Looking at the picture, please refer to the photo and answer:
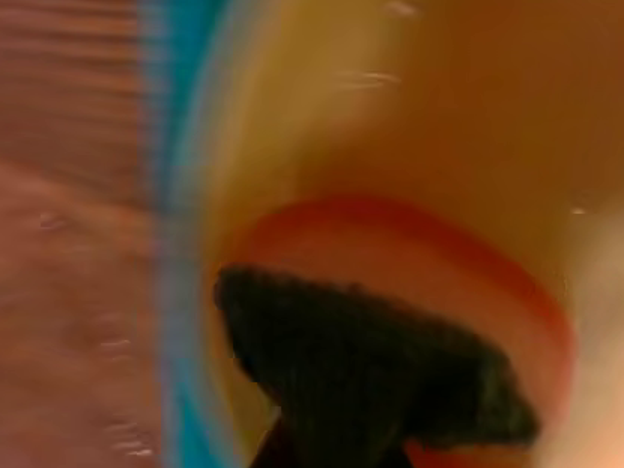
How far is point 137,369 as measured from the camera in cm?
13.0

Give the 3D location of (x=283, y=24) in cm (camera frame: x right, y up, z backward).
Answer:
(-0.4, 3.0, -7.2)

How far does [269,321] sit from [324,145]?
0.110ft

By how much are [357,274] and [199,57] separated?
44 millimetres

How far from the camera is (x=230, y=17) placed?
75 mm

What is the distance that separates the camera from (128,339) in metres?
0.13

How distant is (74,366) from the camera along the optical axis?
14.0 centimetres

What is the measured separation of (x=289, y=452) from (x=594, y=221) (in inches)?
2.15

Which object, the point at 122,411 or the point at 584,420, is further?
the point at 122,411

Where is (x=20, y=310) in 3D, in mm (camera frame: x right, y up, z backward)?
(-81, -21, -137)

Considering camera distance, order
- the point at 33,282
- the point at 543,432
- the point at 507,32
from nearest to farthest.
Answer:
the point at 507,32, the point at 543,432, the point at 33,282

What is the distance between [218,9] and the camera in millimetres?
76

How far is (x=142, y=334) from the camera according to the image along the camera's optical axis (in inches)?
4.85

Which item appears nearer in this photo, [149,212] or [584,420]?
[584,420]

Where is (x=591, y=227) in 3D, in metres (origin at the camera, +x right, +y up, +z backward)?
(0.041, 0.001, -0.069)

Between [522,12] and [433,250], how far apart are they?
0.119ft

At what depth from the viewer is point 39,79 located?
99 mm

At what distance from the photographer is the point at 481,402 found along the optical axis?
85mm

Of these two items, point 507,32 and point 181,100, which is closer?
point 507,32

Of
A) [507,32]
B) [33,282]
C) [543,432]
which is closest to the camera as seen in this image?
[507,32]

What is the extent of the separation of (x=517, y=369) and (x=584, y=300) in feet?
0.05

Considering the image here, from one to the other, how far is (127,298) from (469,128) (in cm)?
8.9

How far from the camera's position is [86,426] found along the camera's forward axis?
15.3cm
